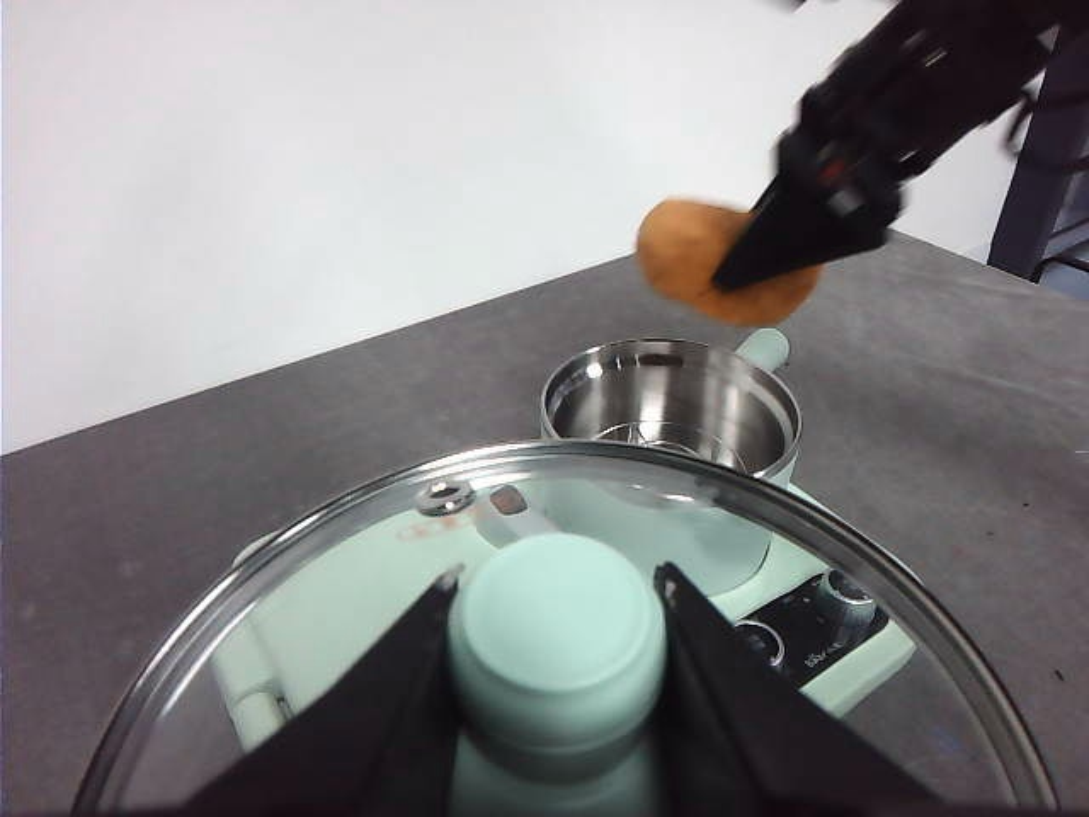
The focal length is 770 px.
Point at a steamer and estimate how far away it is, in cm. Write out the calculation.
Location: (672, 400)
Endpoints: (565, 363), (800, 412)
Apparent size = sqrt((800 - 565)**2 + (412 - 363)**2) = 240 px
Actual size ~ 14.9 cm
Depth = focal length * actual size / apparent size = 770 * 14.9 / 240 = 47.8 cm
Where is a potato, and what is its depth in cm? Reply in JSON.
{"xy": [689, 256], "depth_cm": 39.5}
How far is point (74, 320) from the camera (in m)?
0.637
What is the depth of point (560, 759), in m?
0.100
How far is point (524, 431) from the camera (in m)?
0.679
